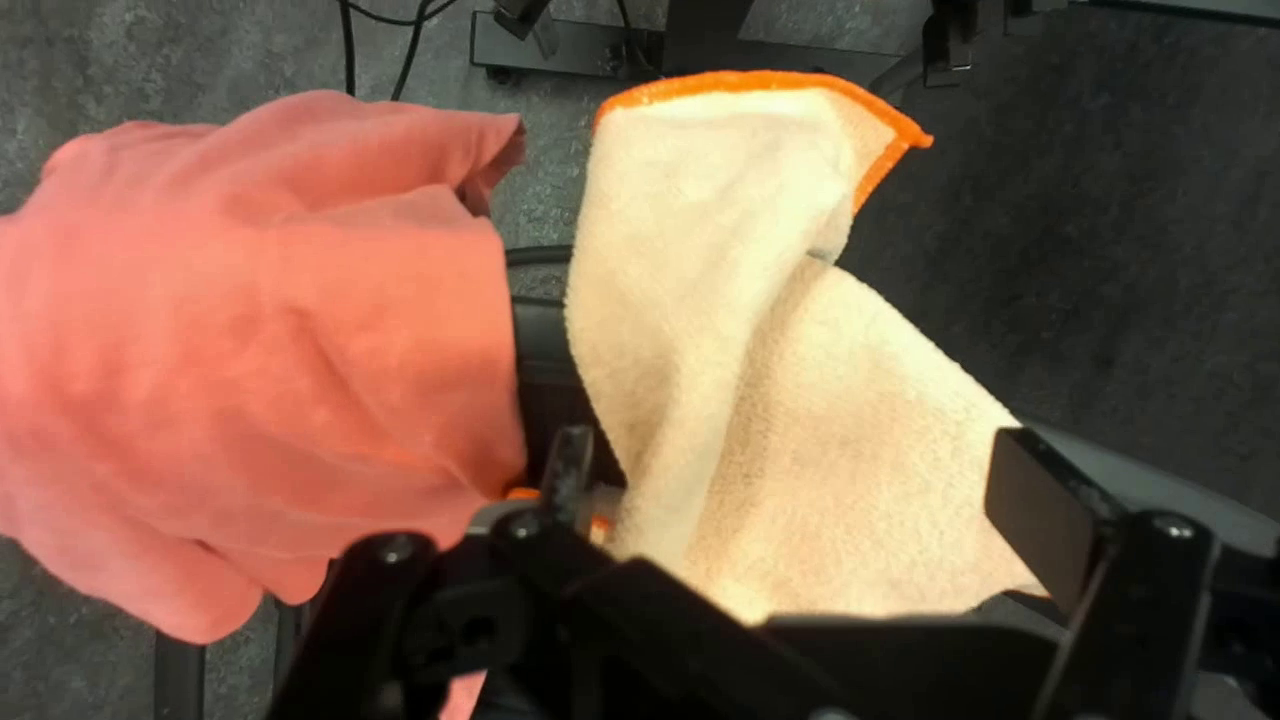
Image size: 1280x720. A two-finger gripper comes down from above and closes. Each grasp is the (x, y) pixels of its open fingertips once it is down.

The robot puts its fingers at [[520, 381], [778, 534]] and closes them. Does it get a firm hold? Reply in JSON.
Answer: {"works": true}

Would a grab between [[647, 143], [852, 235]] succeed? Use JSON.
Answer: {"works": false, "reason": "misses"}

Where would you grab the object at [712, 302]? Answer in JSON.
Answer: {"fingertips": [[572, 342], [771, 416]]}

